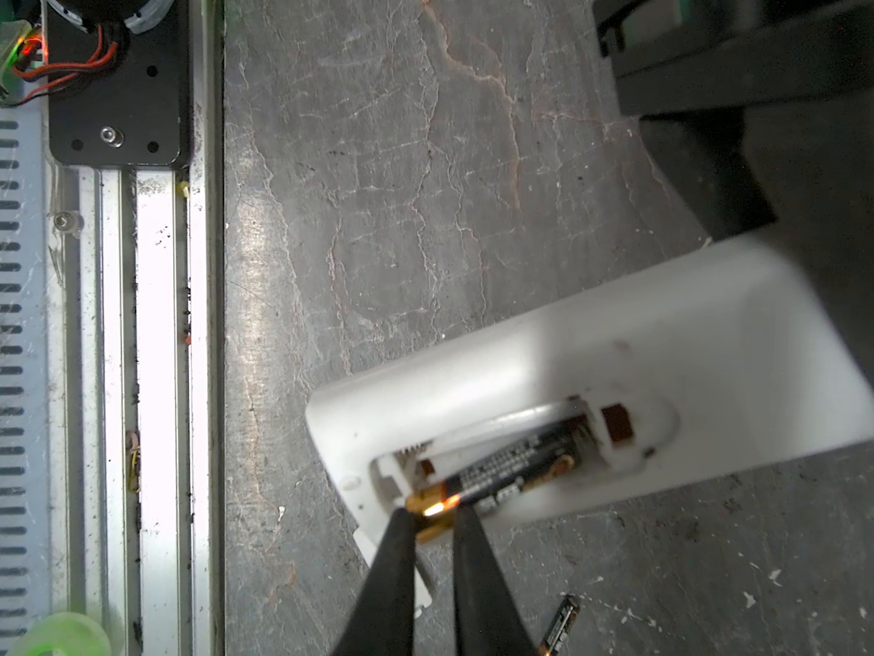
Q: Moving the remote control located at (604,344) away from the photo's centre by pushing: which side is the pusher on, left or right?
A: left
Q: If this photo were flipped top to bottom, which half would the remote control located at (604,344) appear in, right or left?
A: right
